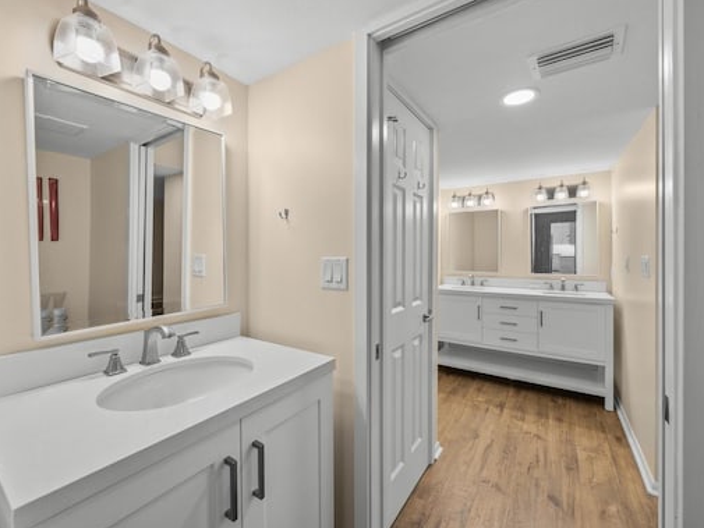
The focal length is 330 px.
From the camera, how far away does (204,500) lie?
2.58 feet

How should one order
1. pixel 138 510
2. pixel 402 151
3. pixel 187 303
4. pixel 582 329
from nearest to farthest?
pixel 138 510 < pixel 187 303 < pixel 402 151 < pixel 582 329

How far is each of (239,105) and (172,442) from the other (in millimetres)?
1438

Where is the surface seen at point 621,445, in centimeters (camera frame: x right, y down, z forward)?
(184, 124, 226)

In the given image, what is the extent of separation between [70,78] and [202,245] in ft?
2.24

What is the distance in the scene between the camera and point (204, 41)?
1.30m

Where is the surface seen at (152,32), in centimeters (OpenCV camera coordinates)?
(-75, -86, 126)

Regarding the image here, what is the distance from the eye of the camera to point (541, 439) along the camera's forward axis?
2.33 m

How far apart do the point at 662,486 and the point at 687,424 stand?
0.79 ft

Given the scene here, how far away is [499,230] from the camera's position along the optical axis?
12.6ft

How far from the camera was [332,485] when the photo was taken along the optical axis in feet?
3.88

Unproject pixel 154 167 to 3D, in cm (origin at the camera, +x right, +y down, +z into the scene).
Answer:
(-77, -37, 130)

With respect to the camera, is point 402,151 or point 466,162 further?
point 466,162

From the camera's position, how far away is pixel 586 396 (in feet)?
9.89

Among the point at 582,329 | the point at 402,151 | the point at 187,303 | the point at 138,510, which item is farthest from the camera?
the point at 582,329

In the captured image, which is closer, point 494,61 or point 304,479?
point 304,479

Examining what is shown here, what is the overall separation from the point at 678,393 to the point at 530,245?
3262 millimetres

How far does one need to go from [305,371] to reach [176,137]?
1.07m

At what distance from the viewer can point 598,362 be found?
2.79 meters

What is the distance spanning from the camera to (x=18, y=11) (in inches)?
38.1

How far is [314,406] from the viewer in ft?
3.68

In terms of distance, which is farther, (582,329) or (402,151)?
(582,329)

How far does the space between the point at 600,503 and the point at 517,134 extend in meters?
2.24
